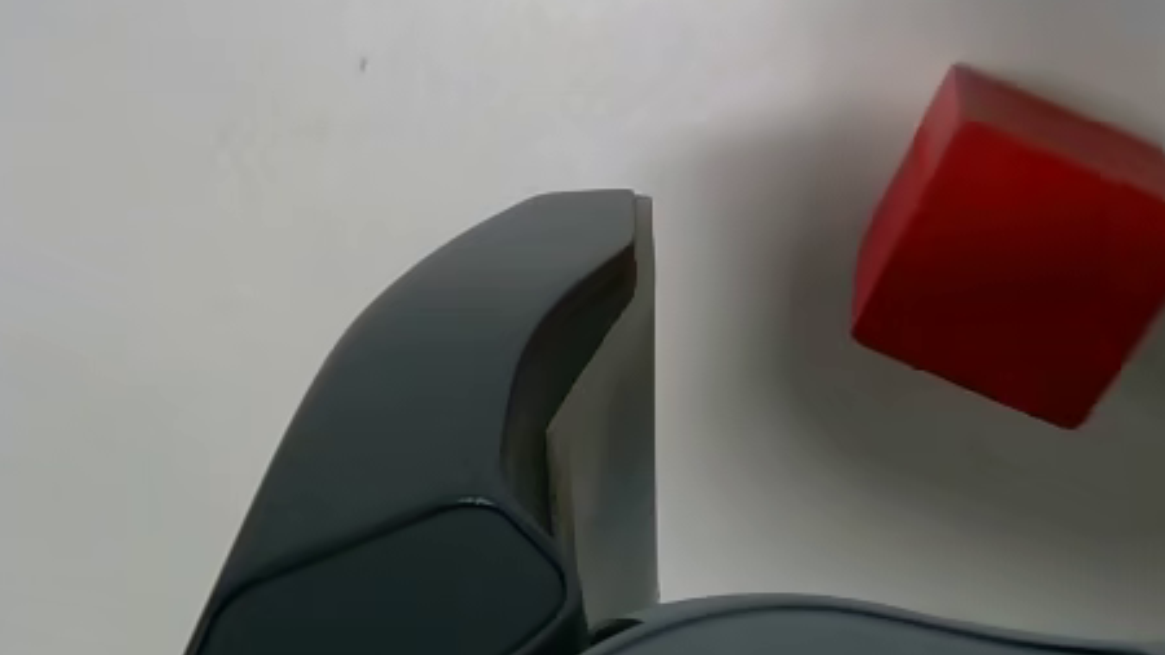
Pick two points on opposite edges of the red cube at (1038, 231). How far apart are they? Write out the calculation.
True size ≈ 4.7 cm
Opposite edges: (974, 388), (1086, 118)
Size in the image = √((1086 - 974)² + (388 - 118)²) = 292 px
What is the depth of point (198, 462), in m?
0.267
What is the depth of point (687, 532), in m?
0.229
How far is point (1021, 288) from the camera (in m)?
0.146
